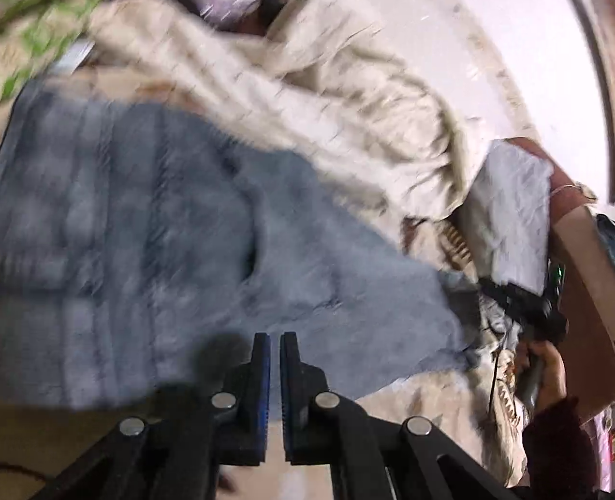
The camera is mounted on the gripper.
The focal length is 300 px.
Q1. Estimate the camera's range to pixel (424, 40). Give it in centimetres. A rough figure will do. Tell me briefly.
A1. Roughly 70 cm from the viewpoint.

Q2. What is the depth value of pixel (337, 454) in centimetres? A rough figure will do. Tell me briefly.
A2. Close to 6 cm.

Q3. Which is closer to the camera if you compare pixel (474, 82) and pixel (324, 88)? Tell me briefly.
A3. The nearer one is pixel (324, 88).

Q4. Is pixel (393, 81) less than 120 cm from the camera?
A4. yep

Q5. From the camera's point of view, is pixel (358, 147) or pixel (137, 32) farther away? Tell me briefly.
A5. pixel (358, 147)

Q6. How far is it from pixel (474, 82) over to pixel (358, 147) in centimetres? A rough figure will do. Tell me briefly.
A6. I get 69 cm.

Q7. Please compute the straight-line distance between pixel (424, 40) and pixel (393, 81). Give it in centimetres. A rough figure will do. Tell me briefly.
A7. Just about 34 cm.

